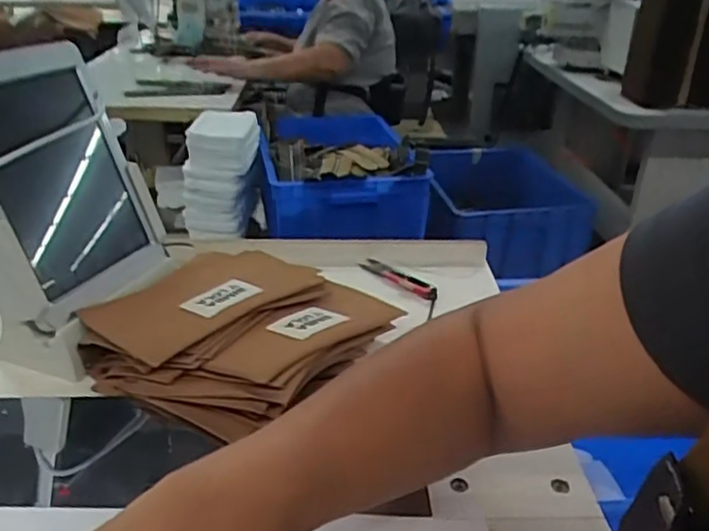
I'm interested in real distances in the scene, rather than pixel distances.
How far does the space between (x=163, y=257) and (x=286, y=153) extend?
1.033m

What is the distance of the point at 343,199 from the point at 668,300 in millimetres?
1132

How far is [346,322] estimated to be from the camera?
533mm

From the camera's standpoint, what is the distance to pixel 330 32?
6.444ft

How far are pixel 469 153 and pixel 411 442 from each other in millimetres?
2250

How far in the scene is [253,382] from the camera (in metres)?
0.447

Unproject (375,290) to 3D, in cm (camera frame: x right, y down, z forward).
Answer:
(2.1, 2.6, 66.9)

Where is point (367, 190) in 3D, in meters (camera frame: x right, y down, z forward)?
(0.028, -0.159, 1.397)

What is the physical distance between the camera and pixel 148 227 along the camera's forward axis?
0.618m

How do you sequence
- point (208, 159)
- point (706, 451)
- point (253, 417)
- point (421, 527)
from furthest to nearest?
point (208, 159), point (253, 417), point (421, 527), point (706, 451)

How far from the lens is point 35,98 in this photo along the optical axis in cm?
58.0

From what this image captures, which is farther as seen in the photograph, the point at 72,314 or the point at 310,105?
the point at 310,105

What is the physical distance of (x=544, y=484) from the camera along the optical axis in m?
0.439

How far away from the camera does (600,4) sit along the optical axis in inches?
97.93

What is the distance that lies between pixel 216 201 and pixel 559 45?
1.616m

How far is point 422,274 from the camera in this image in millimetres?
693

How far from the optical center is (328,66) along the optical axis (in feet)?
5.860

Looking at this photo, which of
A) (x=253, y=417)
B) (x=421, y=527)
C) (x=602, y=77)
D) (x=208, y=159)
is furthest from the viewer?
(x=602, y=77)

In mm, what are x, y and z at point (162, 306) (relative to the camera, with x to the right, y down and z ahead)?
(-162, 34, 554)

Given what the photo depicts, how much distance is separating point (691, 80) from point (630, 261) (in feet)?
5.855

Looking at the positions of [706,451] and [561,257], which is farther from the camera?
[561,257]

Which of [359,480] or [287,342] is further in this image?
[287,342]

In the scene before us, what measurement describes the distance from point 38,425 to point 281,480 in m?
0.377
